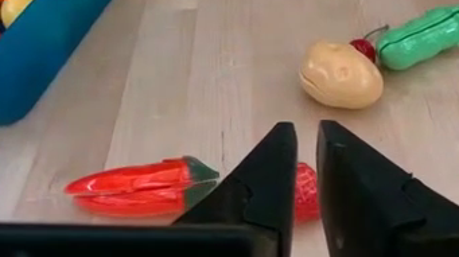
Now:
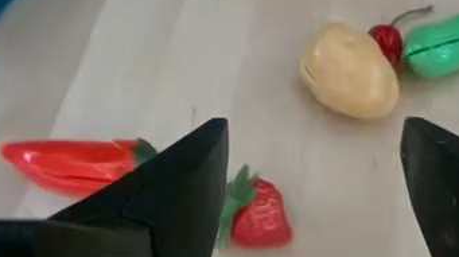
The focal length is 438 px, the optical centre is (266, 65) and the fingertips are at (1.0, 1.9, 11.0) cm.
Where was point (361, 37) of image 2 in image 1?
[342, 44]
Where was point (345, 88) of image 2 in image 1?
[340, 81]
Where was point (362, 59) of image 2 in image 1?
[349, 60]
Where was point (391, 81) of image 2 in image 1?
[375, 73]
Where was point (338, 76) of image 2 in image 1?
[333, 77]
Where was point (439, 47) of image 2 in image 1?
[402, 40]
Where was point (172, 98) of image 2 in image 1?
[202, 122]
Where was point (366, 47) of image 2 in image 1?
[349, 50]
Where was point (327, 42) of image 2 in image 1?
[317, 53]
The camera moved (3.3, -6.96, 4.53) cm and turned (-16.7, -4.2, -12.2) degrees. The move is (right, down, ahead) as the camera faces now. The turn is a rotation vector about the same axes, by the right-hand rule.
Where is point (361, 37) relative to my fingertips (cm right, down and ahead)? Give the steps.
Match in image 1: (342, 44)
Lens distortion: small
Corrected for the turn = (342, 44) rotated by (16.7, 4.2, 12.2) degrees = (398, -68)
Disparity in y = -68 - 37 = -105 px
Pixels from centre = -68 - 65 = -133 px
Depth = (focal length × move down - pixels from centre × move ahead) / disparity = (438 × (-6.96) - (-133) × 4.53) / (-105) = (-3048.48 - (-602.49)) / (-105) = -2445.99 / (-105) = 23.3 cm
Right of the camera = (x - centre x) × depth / focal length = (361 - 266) × 23.3 / 438 = 5.1 cm
Down from the camera = (y - centre y) × depth / focal length = (37 - 65) × 23.3 / 438 = -1.5 cm
From the fingertips = (right, down, depth) - fingertips = (5.1, -1.5, 23.3) - (1.0, 1.9, 11.0) = (4.1, -3.4, 12.3) cm
Between the fingers? no
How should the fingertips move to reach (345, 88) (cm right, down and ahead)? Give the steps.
Match in image 1: (340, 81)
Lens distortion: small
Corrected for the turn = (340, 81) rotated by (16.7, 4.2, 12.2) degrees = (385, -29)
Disparity in y = -29 - 88 = -117 px
Pixels from centre = -29 - 65 = -94 px
Depth = (focal length × move down - pixels from centre × move ahead) / disparity = (438 × (-6.96) - (-94) × 4.53) / (-117) = (-3048.48 - (-425.82)) / (-117) = -2622.66 / (-117) = 22.4 cm
Right of the camera = (x - centre x) × depth / focal length = (345 - 266) × 22.4 / 438 = 4.0 cm
Down from the camera = (y - centre y) × depth / focal length = (88 - 65) × 22.4 / 438 = 1.2 cm
From the fingertips = (right, down, depth) - fingertips = (4.0, 1.2, 22.4) - (1.0, 1.9, 11.0) = (3.0, -0.7, 11.4) cm
Between the fingers? no
